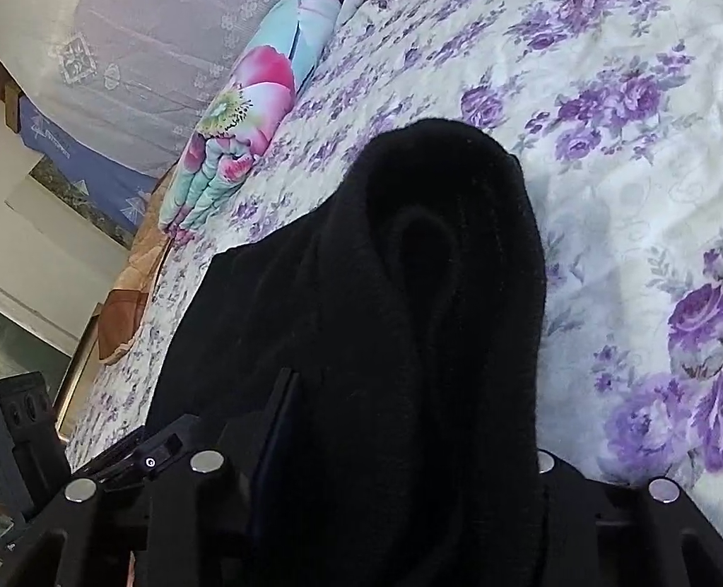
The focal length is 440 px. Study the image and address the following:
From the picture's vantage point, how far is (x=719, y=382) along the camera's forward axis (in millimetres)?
62

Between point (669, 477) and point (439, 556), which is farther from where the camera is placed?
point (439, 556)

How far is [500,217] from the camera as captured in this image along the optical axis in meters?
0.115

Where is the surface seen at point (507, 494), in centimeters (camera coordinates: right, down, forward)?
(2.8, 4.0, 7.6)

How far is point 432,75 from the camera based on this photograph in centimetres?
25.6

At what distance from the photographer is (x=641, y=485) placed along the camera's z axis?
6.5cm

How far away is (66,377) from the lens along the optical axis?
1.466 metres

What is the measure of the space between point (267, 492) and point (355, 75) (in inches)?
18.55

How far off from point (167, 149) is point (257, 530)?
1.308 m

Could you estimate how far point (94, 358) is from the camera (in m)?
1.499

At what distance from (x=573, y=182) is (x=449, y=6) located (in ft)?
0.941

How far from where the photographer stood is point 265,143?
1.860 ft

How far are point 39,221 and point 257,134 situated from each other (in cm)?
166.3

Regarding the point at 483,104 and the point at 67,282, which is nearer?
the point at 483,104

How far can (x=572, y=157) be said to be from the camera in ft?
0.411

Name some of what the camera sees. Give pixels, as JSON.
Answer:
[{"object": "pants", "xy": [442, 283]}]

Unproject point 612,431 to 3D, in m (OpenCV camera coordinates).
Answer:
(0.052, 0.030, 0.077)

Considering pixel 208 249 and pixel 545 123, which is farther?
pixel 208 249
